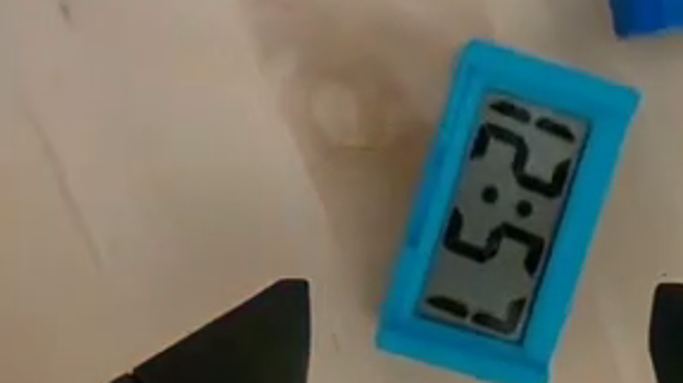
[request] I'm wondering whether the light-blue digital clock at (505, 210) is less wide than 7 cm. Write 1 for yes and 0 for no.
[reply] 1
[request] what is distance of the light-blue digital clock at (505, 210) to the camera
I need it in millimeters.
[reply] Approx. 153 mm
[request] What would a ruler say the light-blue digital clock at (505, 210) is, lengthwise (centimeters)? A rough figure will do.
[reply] Approx. 6 cm
